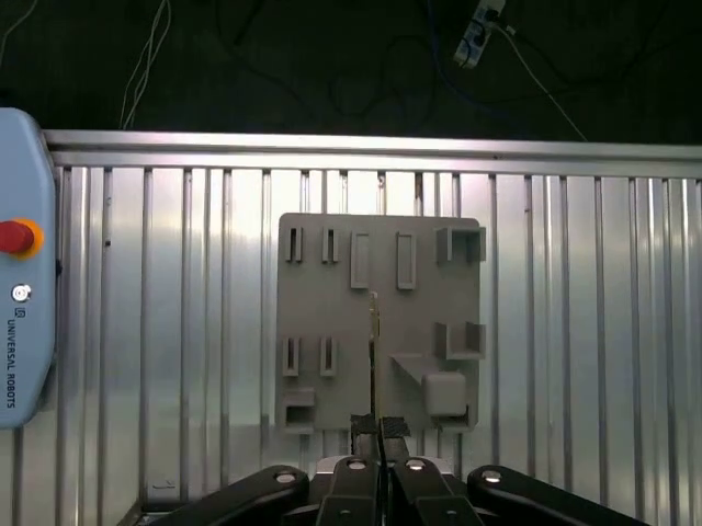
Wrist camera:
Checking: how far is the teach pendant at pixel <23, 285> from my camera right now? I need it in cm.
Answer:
roughly 39.4 cm
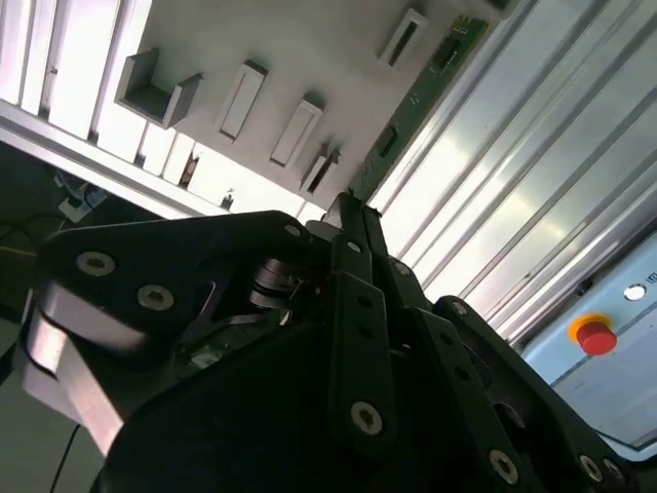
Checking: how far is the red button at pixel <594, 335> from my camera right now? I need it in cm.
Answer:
roughly 34.9 cm
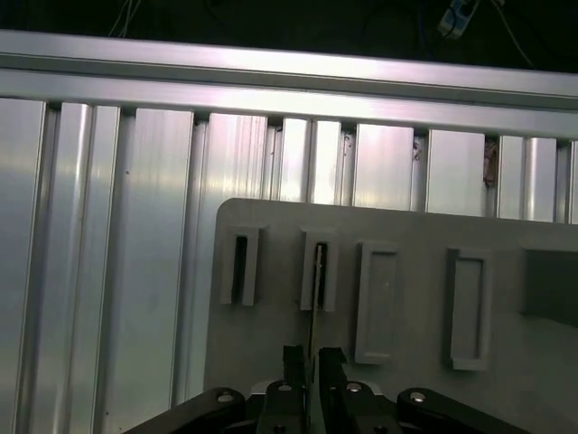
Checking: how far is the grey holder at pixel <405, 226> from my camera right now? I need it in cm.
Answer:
roughly 18.4 cm
